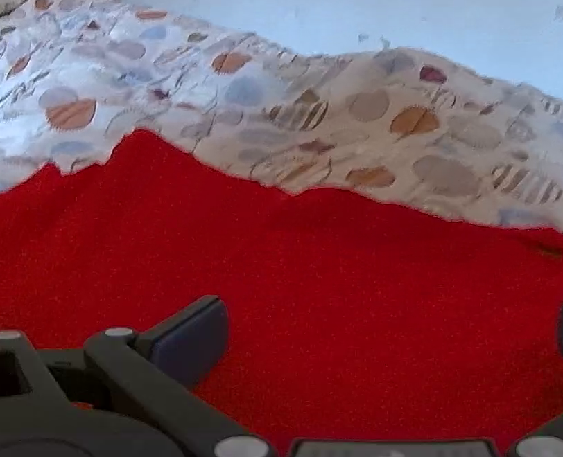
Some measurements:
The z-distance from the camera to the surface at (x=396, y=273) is 267 millimeters.
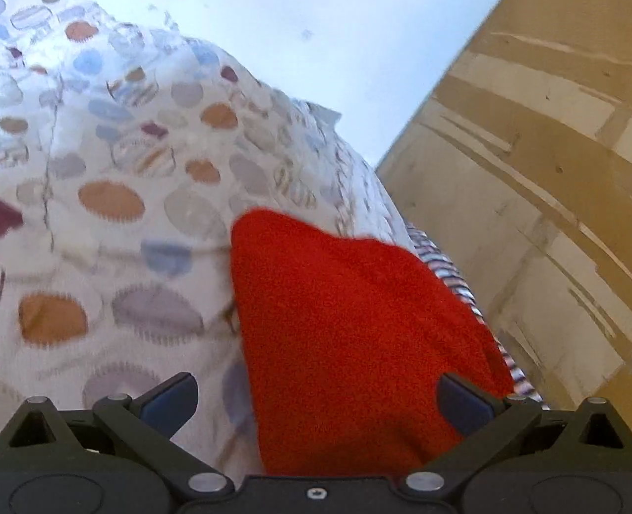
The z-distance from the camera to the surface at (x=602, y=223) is 696 millimeters.
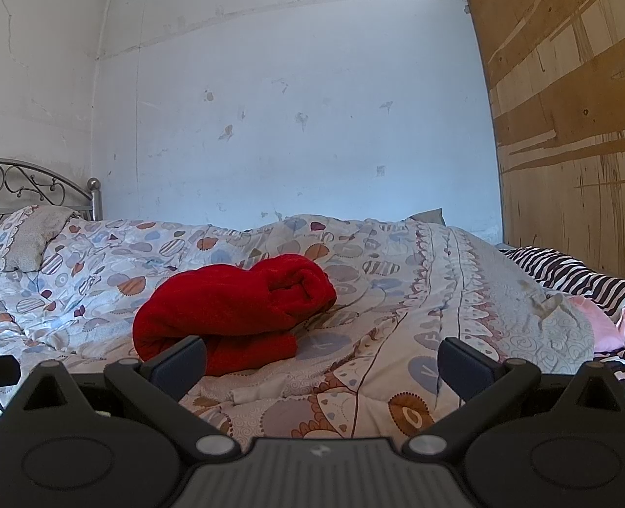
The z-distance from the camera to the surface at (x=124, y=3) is 1800 millimeters.
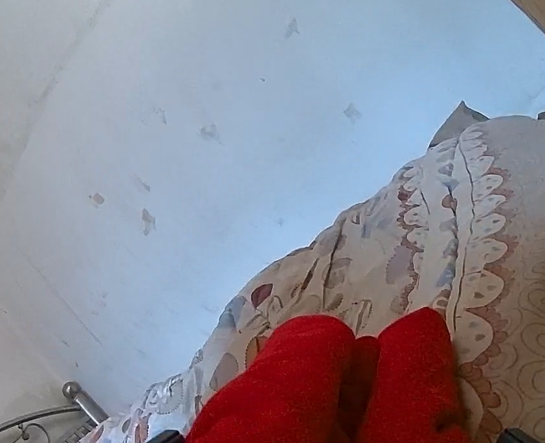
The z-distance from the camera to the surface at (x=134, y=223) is 1735 millimeters.
